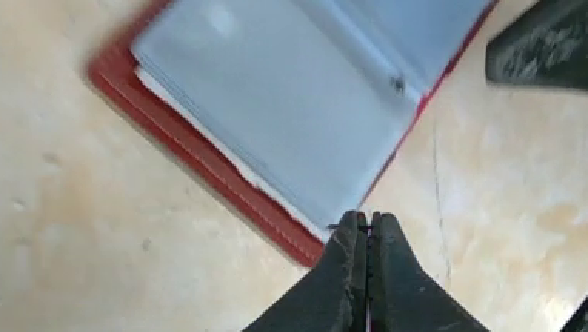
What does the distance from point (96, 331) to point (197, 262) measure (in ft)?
0.120

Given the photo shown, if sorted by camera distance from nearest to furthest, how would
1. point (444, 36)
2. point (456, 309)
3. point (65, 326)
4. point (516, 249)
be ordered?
point (456, 309)
point (65, 326)
point (444, 36)
point (516, 249)

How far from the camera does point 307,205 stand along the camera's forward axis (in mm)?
232

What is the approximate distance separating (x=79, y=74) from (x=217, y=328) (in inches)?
3.64

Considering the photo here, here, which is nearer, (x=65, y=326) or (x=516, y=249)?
(x=65, y=326)

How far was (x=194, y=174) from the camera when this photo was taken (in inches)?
8.85

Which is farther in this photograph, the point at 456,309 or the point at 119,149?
the point at 119,149

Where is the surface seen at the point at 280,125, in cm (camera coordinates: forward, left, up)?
(22.9, 0.4, 1.4)

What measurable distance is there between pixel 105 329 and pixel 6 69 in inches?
3.23

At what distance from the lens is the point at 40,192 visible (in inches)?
8.00

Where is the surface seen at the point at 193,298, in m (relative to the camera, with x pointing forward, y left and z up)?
(0.223, 0.032, -0.043)

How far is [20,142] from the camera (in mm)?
202

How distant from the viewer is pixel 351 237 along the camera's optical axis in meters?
0.127

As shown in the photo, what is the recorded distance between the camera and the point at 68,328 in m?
0.205

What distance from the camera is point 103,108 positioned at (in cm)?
21.3

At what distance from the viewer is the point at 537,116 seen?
303mm

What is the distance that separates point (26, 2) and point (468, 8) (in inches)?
6.60

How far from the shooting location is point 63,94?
0.680ft

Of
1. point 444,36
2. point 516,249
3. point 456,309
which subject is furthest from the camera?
point 516,249

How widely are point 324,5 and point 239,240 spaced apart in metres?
0.090

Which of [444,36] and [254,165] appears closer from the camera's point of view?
[254,165]

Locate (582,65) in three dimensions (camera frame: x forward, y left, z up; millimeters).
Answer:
(201, -92, 32)

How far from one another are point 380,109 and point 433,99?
3.6 centimetres
